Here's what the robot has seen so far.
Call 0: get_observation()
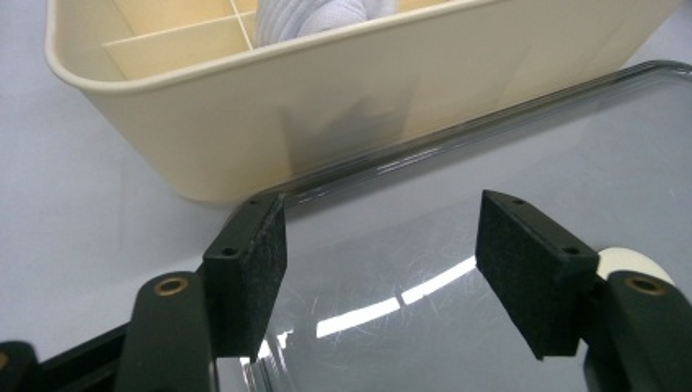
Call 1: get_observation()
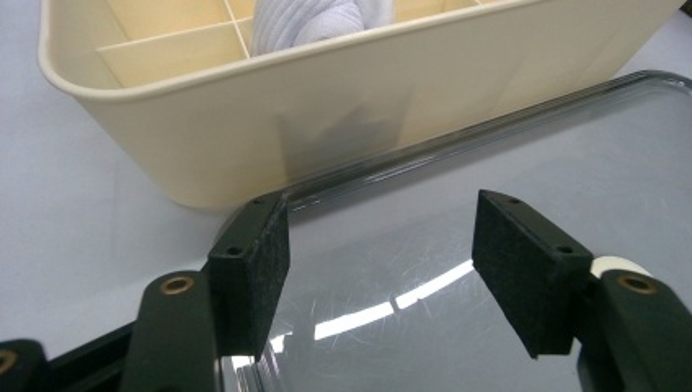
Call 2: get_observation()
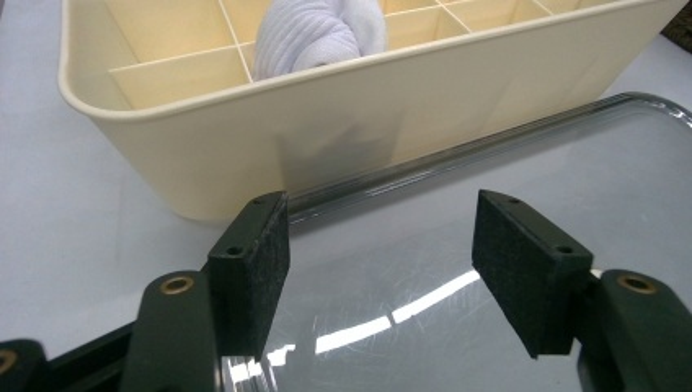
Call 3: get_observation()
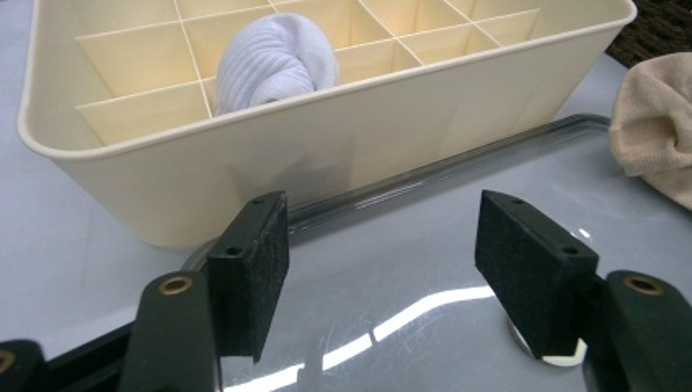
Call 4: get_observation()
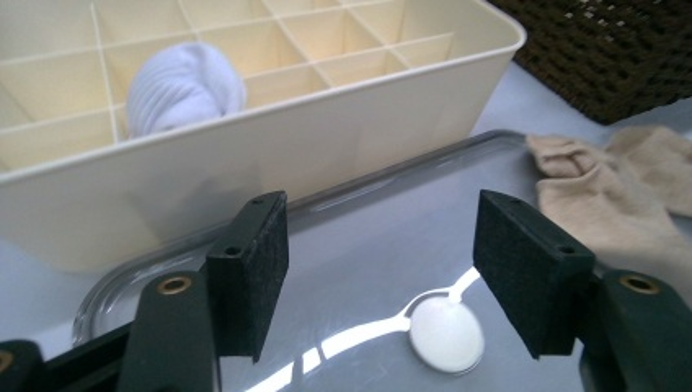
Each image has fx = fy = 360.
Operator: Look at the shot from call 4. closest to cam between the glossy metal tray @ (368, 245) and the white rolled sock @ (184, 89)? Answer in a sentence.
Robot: Comparing the glossy metal tray @ (368, 245) and the white rolled sock @ (184, 89), the smaller distance from the camera belongs to the white rolled sock.
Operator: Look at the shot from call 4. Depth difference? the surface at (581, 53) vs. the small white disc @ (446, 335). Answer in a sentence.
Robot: The difference in camera distance, the surface at (581, 53) minus the small white disc @ (446, 335), is 11 cm.
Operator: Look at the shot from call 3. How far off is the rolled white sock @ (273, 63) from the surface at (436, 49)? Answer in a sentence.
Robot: The distance separating the surface at (436, 49) and the rolled white sock @ (273, 63) is roughly 12 cm.
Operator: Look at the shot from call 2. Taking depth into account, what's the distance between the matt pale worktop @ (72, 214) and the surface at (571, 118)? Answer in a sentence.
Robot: As the crow flies, the matt pale worktop @ (72, 214) to the surface at (571, 118) is 28 cm.
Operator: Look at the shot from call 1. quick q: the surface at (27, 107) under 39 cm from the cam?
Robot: yes
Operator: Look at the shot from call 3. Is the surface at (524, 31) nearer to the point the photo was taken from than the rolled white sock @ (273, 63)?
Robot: no
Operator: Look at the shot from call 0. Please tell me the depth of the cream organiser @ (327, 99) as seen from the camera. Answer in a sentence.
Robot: Measured from the camera, the cream organiser @ (327, 99) is 13 cm away.
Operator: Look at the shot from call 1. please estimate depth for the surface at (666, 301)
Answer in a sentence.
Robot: Judging by eye, the surface at (666, 301) is 6 cm from the camera.
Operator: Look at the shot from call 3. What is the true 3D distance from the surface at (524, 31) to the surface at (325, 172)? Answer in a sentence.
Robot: The surface at (524, 31) and the surface at (325, 172) are 19 cm apart.
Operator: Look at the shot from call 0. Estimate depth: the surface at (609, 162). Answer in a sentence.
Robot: Judging by eye, the surface at (609, 162) is 18 cm from the camera.
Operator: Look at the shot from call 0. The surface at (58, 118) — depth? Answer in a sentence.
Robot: In camera coordinates, the surface at (58, 118) has a depth of 19 cm.
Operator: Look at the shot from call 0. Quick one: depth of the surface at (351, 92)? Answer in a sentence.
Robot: Along the camera's viewing axis, the surface at (351, 92) is 13 cm out.
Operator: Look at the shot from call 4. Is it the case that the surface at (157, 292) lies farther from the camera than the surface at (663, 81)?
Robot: no
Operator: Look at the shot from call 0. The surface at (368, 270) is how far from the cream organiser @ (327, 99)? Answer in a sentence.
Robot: As the crow flies, the cream organiser @ (327, 99) to the surface at (368, 270) is 7 cm.
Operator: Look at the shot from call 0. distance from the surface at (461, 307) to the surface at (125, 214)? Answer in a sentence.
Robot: In the real scene, the surface at (461, 307) and the surface at (125, 214) are separated by 15 cm, point to point.
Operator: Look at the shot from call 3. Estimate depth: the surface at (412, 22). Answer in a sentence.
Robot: Measured from the camera, the surface at (412, 22) is 28 cm away.
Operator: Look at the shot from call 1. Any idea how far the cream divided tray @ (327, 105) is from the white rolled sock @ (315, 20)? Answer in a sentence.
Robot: A string stretched from the cream divided tray @ (327, 105) to the white rolled sock @ (315, 20) would measure 4 cm.
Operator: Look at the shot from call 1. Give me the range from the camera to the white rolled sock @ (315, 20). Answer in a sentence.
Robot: The distance between the lens and the white rolled sock @ (315, 20) is 14 cm.
